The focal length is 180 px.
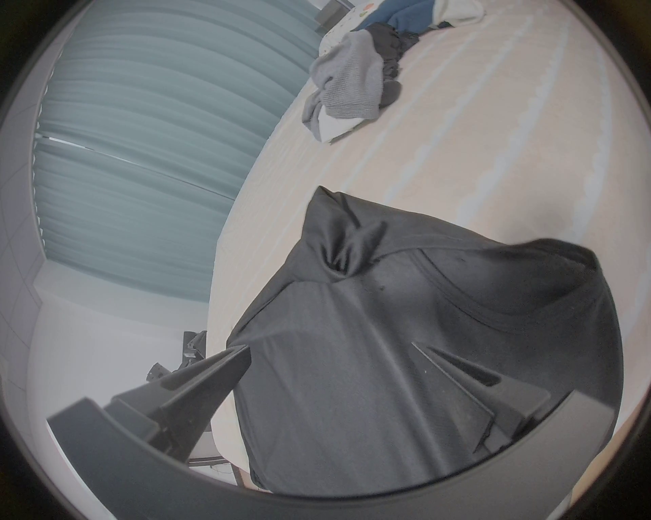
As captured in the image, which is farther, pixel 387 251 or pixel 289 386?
pixel 289 386

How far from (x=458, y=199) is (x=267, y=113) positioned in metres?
1.484

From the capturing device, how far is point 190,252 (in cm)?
160.1

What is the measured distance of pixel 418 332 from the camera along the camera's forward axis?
0.392 ft

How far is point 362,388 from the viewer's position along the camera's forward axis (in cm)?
13.5

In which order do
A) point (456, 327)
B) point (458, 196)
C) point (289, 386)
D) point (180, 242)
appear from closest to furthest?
point (456, 327)
point (458, 196)
point (289, 386)
point (180, 242)

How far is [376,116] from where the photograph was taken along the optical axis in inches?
8.23

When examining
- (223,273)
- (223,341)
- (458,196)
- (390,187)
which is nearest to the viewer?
(458,196)

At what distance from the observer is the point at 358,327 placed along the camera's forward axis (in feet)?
0.510

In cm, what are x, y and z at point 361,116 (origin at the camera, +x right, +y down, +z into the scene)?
(5.4, -21.3, 21.1)

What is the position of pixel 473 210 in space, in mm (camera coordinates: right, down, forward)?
(117, -39, 110)

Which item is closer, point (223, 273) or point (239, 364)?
point (239, 364)

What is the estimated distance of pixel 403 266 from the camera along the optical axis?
0.146m

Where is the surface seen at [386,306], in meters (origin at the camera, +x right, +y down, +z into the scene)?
(0.054, 0.040, 0.145)

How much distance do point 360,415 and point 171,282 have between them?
2.541 meters

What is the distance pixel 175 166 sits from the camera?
102.1 centimetres

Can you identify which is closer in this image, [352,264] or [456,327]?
[456,327]

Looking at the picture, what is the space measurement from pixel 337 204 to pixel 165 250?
2121mm

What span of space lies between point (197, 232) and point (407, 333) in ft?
6.321

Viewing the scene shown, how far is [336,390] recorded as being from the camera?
155 millimetres

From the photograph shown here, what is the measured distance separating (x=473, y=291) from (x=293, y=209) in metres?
0.317

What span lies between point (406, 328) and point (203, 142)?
5.304 feet

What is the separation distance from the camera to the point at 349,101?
0.648ft
